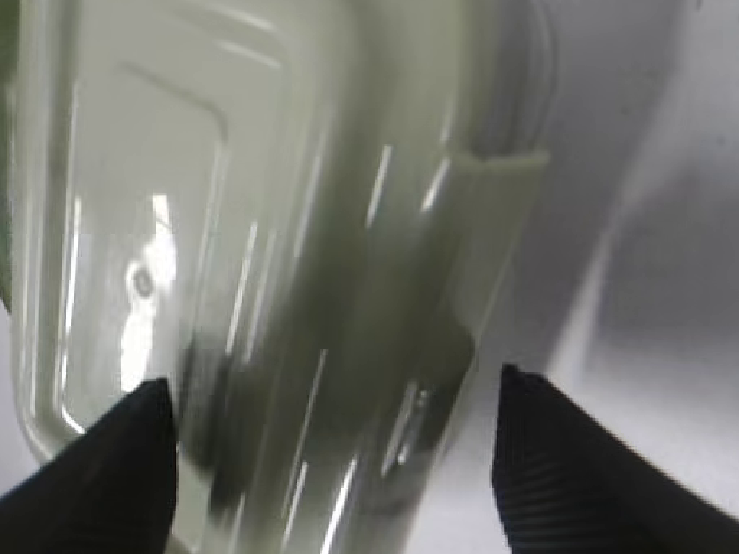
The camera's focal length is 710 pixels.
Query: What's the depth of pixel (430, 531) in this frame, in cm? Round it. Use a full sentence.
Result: From where the picture was taken, pixel (430, 531) is about 18 cm away.
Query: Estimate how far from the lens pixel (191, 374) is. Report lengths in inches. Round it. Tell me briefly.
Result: Pixel (191, 374) lies at roughly 5 in from the camera.
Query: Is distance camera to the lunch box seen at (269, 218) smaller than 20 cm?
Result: yep
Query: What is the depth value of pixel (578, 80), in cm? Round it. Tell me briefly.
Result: Pixel (578, 80) is at a depth of 14 cm.
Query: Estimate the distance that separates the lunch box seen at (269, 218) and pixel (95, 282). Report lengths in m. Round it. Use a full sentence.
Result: The segment joining the lunch box seen at (269, 218) and pixel (95, 282) has a length of 0.05 m.
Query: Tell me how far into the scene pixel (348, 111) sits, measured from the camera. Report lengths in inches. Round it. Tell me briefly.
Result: The depth of pixel (348, 111) is 4 in.
